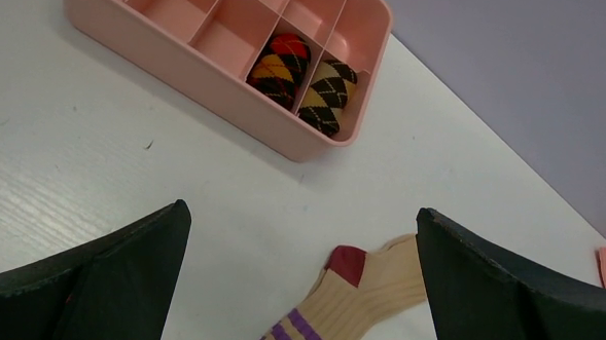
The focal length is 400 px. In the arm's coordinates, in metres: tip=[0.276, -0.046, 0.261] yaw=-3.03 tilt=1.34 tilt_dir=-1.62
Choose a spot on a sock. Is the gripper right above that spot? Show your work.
Sock: at (331, 88)
Going straight down, the gripper lands at: (149, 283)
Gap right in the picture: about 0.131 m
Gap up in the picture: about 0.202 m
Picture right, in the arm's axes = (cos(yaw), sin(yaw)) = (cos(-3.03), sin(-3.03)) = (-0.994, -0.111)
Picture up, in the arm's axes = (-sin(yaw), cos(yaw)) = (0.111, -0.994)
Move = gap right * picture right + gap up * picture up = 0.131 * (-0.994, -0.111) + 0.202 * (0.111, -0.994) = (-0.108, -0.215) m
Target = tip + move = (0.276, -0.046) + (-0.108, -0.215) = (0.168, -0.261) m
Distance to move = sqrt((-0.108)^2 + (-0.215)^2) = 0.241 m
Lined up (within 0.02 m)? 0.241 >= 0.02, so no
